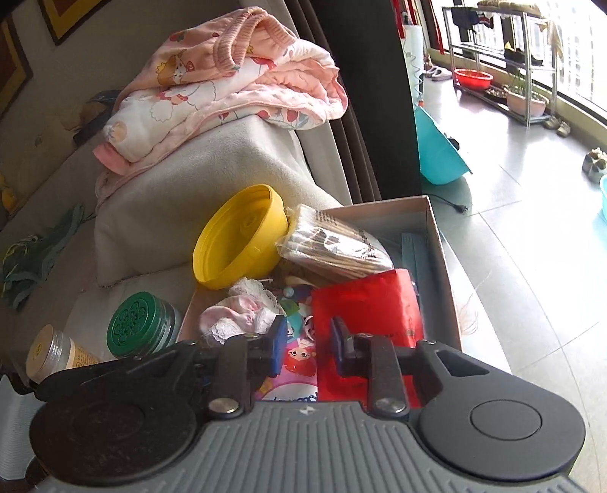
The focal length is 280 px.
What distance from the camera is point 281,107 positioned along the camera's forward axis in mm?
323

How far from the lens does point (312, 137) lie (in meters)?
0.624

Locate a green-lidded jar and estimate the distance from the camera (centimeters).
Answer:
(141, 326), 19.4 centimeters

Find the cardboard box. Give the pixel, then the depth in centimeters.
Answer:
(436, 243), 19.1 centimeters

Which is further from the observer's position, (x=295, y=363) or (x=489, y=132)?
(x=489, y=132)

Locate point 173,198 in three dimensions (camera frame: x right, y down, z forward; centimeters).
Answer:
(-14.3, -6.1, 27.9)

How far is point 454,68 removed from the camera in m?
1.829

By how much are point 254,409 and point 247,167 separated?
0.237 m

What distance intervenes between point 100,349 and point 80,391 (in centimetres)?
35.8

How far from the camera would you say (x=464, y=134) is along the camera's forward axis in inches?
53.02

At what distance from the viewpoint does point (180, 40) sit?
0.268 metres

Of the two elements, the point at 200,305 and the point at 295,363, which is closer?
the point at 295,363

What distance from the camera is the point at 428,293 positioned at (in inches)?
7.04

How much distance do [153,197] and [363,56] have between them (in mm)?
680

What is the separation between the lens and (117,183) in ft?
0.956

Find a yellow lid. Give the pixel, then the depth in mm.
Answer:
(239, 238), 258 mm

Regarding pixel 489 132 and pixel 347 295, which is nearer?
pixel 347 295

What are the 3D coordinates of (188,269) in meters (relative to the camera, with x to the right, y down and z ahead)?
(-0.154, 0.019, 0.351)

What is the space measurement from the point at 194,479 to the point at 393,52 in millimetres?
898

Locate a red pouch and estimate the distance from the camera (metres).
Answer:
[367,307], 0.166 metres

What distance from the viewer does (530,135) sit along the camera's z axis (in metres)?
1.172
